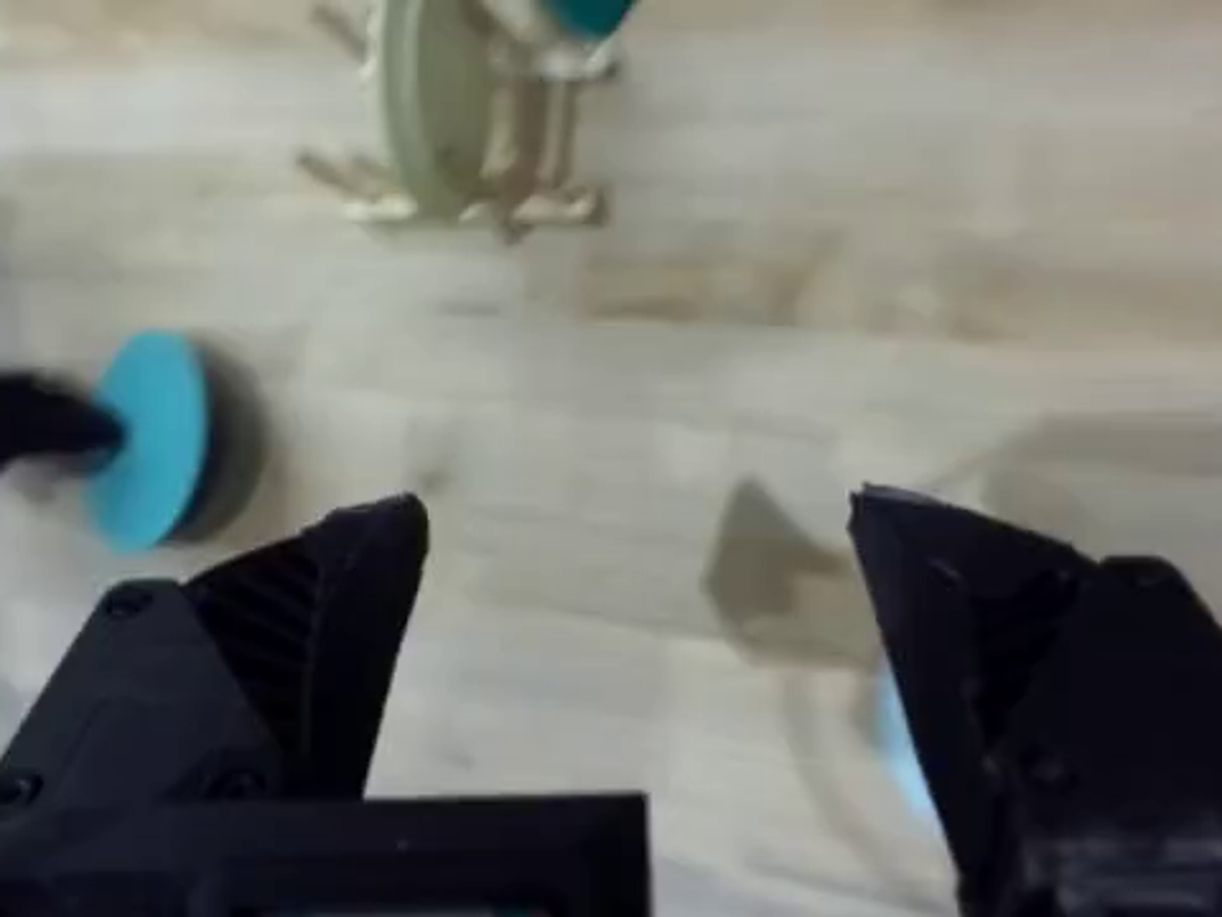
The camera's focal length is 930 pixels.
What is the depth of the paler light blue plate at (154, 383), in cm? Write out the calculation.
Real size ≈ 11.3 cm
Edges: (138, 550), (160, 332)
Size in the image = √((160 - 138)² + (550 - 332)²) = 219 px
Depth = focal length · real size / size in the image = 930 · 11.3 / 219 = 48.0 cm
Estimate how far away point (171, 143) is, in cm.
50.8
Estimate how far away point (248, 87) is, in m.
0.495
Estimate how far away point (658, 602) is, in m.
0.403
